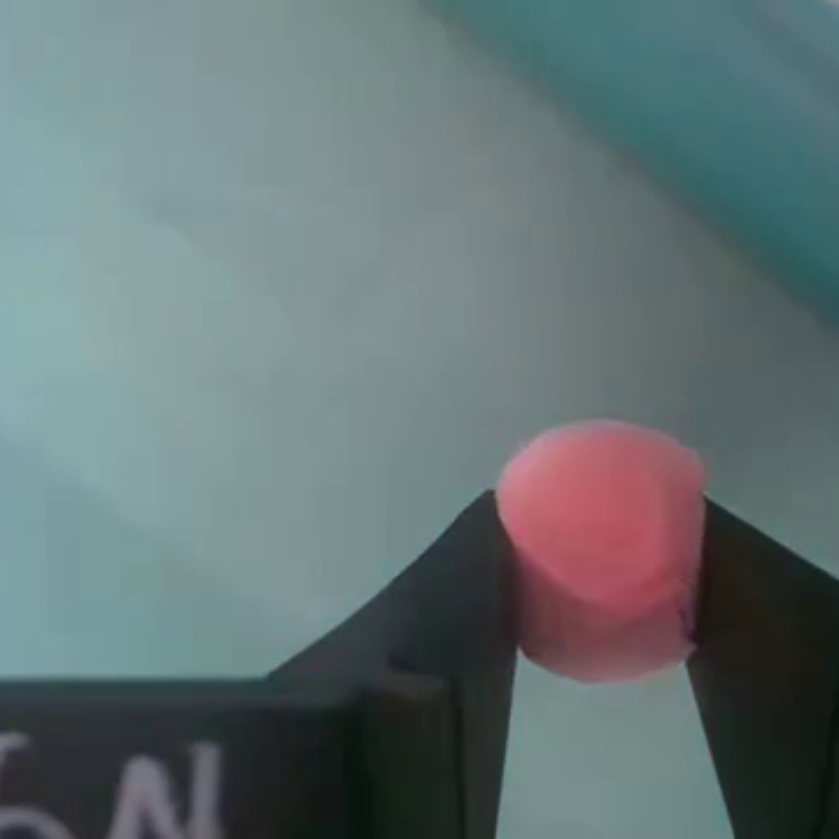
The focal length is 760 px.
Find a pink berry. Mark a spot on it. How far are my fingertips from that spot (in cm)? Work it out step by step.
Where the fingertips would meet: pixel (605, 550), depth ≈ 10.9 cm
Pink berry: pixel (600, 548), depth ≈ 8.9 cm
Forward = object depth − fingertip depth = 8.9 − 10.9 = -2.0 cm
Right of the fingertips ≈ -0.3 cm
Down from the fingertips ≈ -0.4 cm
Straight-line distance = √(forward² + right² + down²) = √((-2.0)² + (-0.3)² + (-0.4)²) = 2.1 cm
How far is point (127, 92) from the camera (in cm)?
11.4
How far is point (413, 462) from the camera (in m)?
0.124
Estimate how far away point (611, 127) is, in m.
0.107
